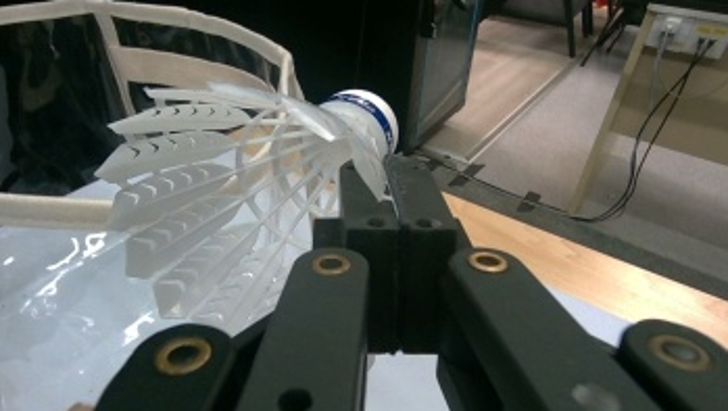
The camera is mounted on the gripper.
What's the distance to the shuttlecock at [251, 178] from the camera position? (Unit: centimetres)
15.5
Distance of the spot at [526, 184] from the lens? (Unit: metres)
1.770
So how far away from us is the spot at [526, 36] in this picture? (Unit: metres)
3.301
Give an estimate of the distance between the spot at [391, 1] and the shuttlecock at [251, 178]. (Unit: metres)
1.368
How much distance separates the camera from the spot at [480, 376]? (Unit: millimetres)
76
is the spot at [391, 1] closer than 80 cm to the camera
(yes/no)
no
